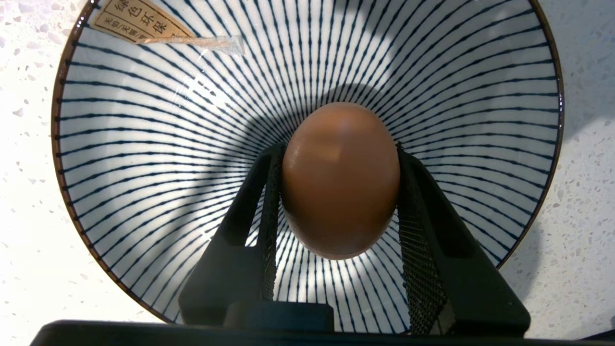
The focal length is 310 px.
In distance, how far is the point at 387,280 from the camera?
159 mm

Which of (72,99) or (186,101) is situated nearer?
(72,99)

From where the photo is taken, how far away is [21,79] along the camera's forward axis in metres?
0.122

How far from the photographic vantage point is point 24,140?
131 mm

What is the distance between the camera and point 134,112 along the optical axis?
0.114m

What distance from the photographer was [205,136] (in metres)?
0.130

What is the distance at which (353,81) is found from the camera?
0.130 meters

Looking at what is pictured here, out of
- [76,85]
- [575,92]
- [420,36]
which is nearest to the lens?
[76,85]

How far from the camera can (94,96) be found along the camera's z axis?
0.338 feet

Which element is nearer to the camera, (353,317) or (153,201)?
(153,201)

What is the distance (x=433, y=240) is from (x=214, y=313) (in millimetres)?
56

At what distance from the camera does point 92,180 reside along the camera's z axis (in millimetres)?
112

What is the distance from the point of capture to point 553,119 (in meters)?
0.112

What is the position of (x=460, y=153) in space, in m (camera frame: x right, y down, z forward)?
(0.066, -0.009, 0.136)

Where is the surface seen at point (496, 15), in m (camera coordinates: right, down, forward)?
(0.063, -0.053, 0.103)

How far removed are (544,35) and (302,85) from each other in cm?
8.5

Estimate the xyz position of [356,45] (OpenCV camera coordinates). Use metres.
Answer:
(0.018, -0.051, 0.122)

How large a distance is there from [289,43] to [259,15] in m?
0.015

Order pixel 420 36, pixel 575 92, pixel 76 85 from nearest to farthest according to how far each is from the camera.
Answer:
pixel 76 85 → pixel 420 36 → pixel 575 92

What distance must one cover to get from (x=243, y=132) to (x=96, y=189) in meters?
0.060

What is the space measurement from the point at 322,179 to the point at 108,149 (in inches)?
3.23

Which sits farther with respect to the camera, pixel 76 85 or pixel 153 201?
pixel 153 201

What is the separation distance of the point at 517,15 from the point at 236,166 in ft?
0.392
